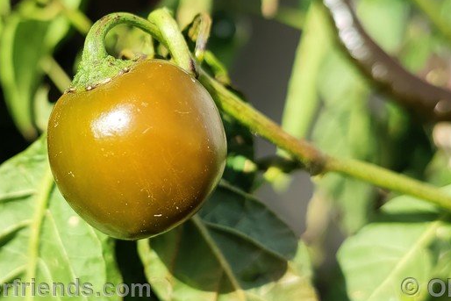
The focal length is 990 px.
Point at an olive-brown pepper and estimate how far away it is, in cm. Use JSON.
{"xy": [138, 149], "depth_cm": 12.5}
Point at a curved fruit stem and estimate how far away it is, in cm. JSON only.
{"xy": [99, 54], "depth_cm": 13.3}
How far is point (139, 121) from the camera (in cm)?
12.6
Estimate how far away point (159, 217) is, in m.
0.128
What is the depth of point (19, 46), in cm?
20.4
